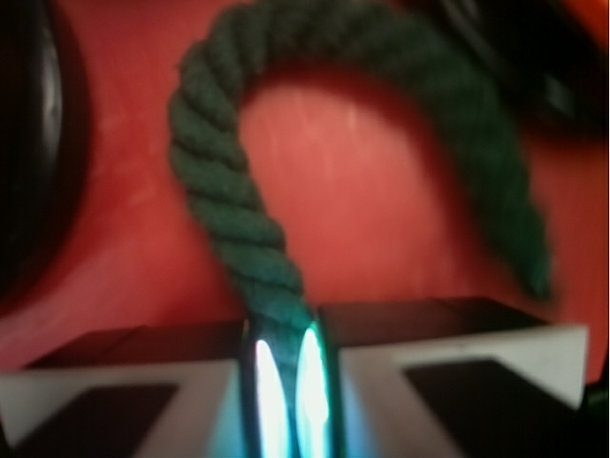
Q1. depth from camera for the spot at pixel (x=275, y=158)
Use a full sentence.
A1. The camera sees the spot at pixel (x=275, y=158) at a depth of 2.6 in.

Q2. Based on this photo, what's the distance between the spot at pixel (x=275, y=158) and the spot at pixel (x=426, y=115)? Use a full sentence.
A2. The real-world distance between the spot at pixel (x=275, y=158) and the spot at pixel (x=426, y=115) is approximately 1.3 in.

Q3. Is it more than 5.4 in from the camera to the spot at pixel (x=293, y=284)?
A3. No

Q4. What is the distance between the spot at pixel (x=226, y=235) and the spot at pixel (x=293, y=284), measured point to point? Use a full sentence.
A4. The spot at pixel (x=293, y=284) lies at a distance from the spot at pixel (x=226, y=235) of about 0.7 in.

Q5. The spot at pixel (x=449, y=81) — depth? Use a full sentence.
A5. The spot at pixel (x=449, y=81) lies at roughly 2.3 in from the camera.

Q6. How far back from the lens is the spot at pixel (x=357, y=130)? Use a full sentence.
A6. The distance between the lens and the spot at pixel (x=357, y=130) is 2.6 in.

